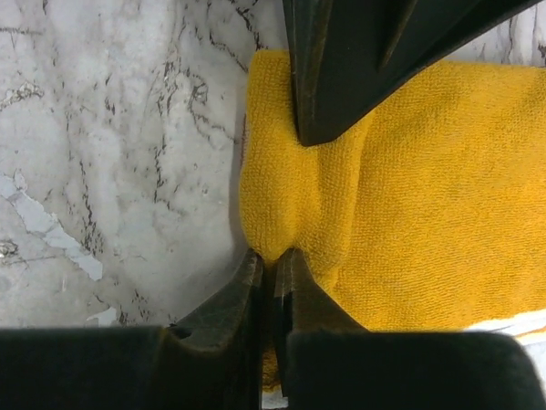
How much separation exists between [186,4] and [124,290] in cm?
9.9

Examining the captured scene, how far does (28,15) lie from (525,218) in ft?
0.696

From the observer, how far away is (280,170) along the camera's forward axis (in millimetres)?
139

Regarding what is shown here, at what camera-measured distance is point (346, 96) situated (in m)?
0.117

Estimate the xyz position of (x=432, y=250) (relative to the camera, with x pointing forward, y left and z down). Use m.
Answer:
(0.167, -0.069, 0.020)

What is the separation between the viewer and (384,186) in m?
0.156

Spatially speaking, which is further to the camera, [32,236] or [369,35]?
[32,236]

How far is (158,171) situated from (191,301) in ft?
0.164

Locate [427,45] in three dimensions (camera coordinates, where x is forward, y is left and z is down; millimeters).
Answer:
(106, -42, -44)

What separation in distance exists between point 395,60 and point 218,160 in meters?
0.069

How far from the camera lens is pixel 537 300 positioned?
19.3cm

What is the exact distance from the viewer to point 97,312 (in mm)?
139

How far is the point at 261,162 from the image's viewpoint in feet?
0.454

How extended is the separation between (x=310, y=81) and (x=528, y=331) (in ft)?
0.604

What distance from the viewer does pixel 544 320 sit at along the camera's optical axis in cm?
19.9

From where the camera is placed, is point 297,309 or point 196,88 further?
point 196,88

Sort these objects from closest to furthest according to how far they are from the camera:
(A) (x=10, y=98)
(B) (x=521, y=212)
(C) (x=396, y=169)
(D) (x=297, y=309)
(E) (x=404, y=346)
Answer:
(E) (x=404, y=346) → (D) (x=297, y=309) → (A) (x=10, y=98) → (C) (x=396, y=169) → (B) (x=521, y=212)

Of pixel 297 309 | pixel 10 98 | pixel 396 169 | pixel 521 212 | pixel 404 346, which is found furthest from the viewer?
pixel 521 212

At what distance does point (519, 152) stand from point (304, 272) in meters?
0.124

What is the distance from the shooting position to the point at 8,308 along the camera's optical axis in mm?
130

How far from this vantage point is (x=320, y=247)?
14.9 centimetres

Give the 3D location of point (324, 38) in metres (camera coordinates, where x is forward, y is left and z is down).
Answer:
(0.093, -0.012, -0.039)

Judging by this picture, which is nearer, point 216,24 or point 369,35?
point 369,35
